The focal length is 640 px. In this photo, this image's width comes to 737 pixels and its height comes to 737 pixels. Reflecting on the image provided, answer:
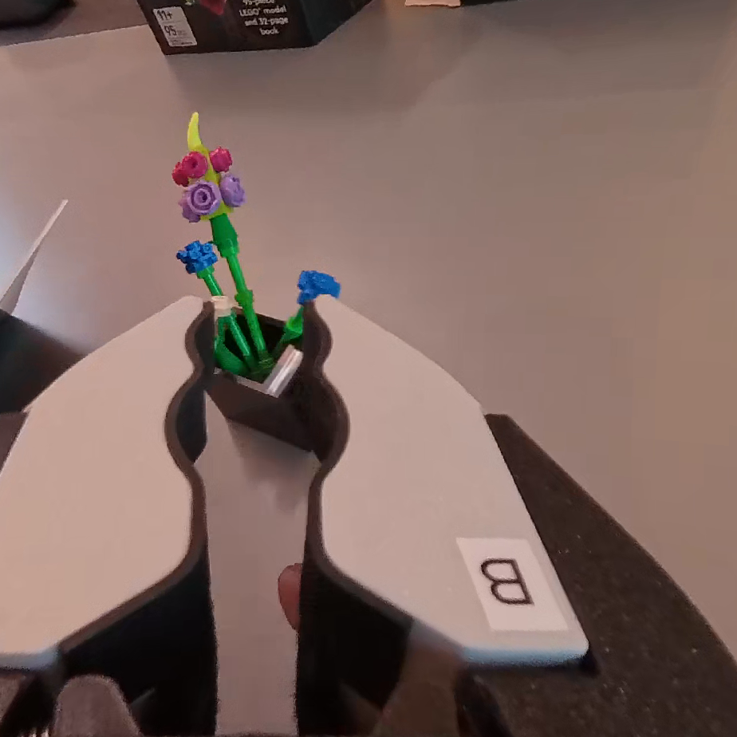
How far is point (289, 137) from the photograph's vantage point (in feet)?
0.98

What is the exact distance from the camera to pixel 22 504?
7.4 cm

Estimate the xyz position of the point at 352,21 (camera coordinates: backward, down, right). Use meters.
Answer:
(-0.347, -0.191, -0.012)

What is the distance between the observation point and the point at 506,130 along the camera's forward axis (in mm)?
265

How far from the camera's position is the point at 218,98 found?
13.19 inches

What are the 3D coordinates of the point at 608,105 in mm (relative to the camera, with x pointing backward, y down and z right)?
(-259, -101, 88)

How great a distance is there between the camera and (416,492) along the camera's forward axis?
84mm

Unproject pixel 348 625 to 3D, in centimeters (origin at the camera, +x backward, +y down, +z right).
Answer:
(-7.3, 2.8, -0.3)

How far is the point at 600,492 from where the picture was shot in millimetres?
175

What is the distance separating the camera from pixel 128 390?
3.71 inches

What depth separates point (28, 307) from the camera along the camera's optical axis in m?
0.27

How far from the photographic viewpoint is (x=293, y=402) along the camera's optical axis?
0.18m
